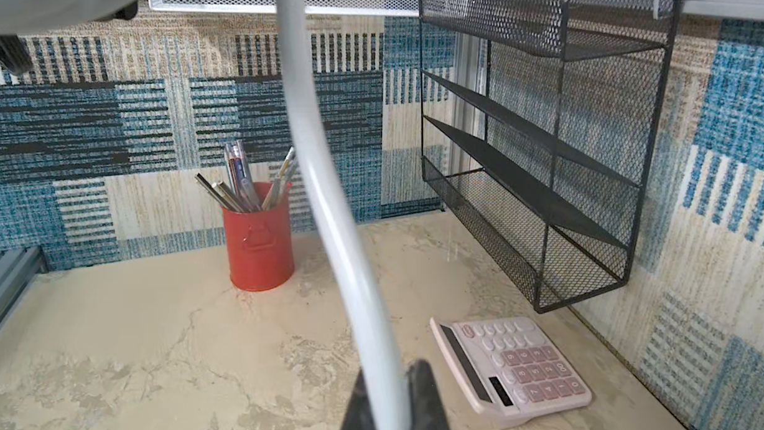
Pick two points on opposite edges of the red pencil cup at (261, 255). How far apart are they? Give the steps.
Real span ≈ 11.0 cm
Opposite edges: (256, 212), (265, 290)
Apparent span = √((265 - 256)² + (290 - 212)²) = 79 px
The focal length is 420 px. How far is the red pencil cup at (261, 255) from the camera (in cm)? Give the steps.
Depth = focal length · real span / apparent span = 420 · 11.0 / 79 = 58.5 cm
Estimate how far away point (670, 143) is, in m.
0.44
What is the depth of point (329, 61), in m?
0.72
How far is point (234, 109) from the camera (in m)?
0.70
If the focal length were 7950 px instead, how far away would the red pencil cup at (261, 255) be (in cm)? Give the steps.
Depth = focal length · real span / apparent span = 7950 · 11.0 / 79 = 1107.0 cm
